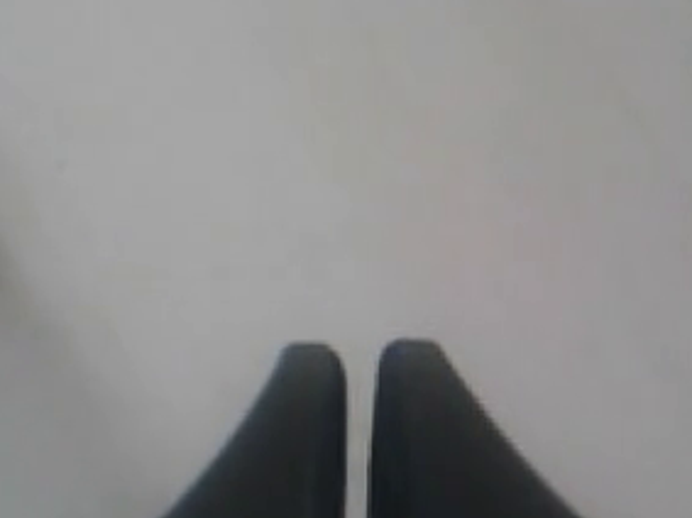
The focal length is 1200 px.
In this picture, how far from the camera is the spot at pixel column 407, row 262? The spot at pixel column 407, row 262 is at a depth of 0.179 m.
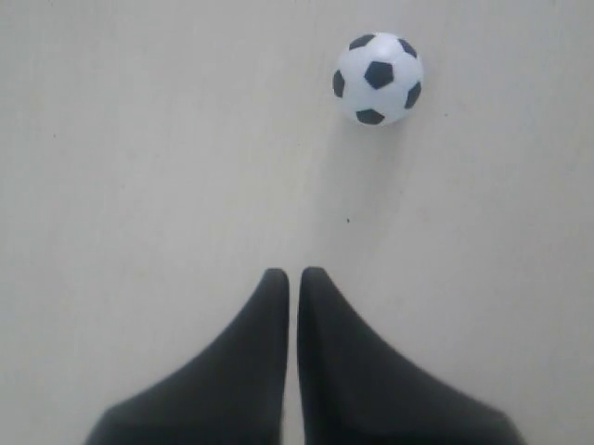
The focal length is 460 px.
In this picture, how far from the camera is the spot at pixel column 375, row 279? The spot at pixel column 375, row 279 is at a depth of 0.214 m.
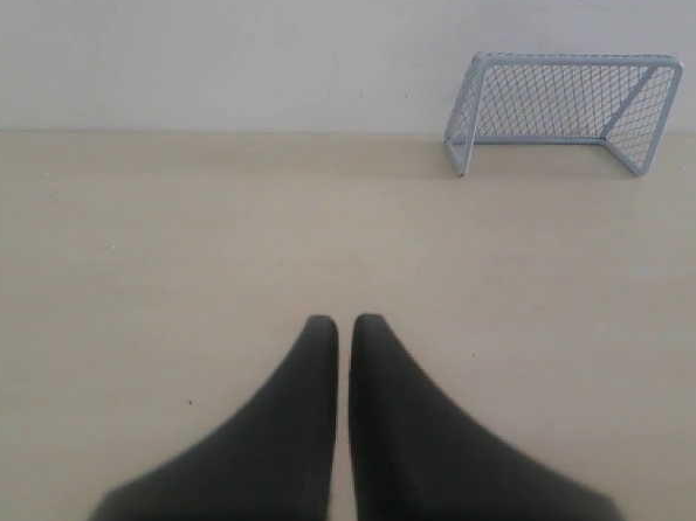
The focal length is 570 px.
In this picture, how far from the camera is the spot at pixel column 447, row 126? The spot at pixel column 447, row 126 is at a depth of 0.650 m.
